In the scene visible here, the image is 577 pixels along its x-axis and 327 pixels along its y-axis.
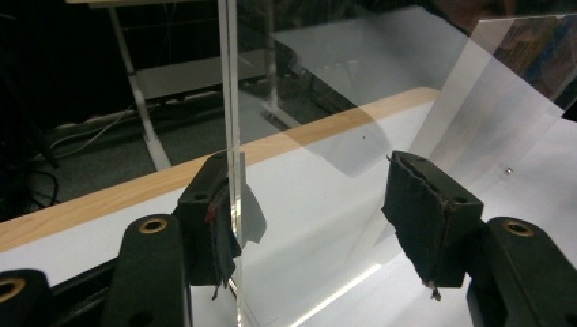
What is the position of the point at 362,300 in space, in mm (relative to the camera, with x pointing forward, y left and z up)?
(213, -54, -99)

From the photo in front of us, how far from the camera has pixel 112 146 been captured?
162.2cm

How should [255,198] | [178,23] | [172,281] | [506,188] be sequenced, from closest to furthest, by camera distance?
[172,281], [255,198], [506,188], [178,23]

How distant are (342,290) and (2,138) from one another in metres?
1.666

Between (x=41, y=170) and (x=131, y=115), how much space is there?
0.623 meters

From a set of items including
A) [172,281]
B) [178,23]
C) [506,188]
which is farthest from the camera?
[178,23]

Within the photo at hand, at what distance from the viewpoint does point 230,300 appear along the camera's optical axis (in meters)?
0.214

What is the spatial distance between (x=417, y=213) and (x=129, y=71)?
5.093 feet

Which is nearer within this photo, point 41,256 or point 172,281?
point 172,281

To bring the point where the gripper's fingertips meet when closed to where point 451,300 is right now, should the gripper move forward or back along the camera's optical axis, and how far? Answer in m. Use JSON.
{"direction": "forward", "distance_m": 0.099}

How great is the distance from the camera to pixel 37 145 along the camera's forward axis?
3.926 ft

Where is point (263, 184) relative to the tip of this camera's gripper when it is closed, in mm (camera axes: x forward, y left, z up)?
(-20, 18, 1)

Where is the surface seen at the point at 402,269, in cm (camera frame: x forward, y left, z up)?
(23.5, -9.1, -8.4)

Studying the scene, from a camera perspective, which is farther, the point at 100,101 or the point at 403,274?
the point at 100,101

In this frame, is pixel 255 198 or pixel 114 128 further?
pixel 114 128

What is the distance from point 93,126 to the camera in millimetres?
1812

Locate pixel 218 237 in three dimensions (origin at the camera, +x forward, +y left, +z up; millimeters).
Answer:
(76, 18, -19)

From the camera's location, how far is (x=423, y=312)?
205 millimetres

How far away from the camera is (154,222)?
0.068m

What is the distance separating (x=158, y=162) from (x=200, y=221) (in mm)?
1487

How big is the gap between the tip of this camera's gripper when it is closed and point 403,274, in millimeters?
162

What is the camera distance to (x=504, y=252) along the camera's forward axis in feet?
0.198

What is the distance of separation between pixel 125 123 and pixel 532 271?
210.9 cm

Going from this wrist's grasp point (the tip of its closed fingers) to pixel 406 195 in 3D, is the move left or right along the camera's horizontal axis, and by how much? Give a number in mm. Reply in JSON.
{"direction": "right", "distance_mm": 28}

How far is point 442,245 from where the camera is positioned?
75mm

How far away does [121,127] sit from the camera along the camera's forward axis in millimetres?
1807

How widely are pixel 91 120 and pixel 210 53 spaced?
85.1 centimetres
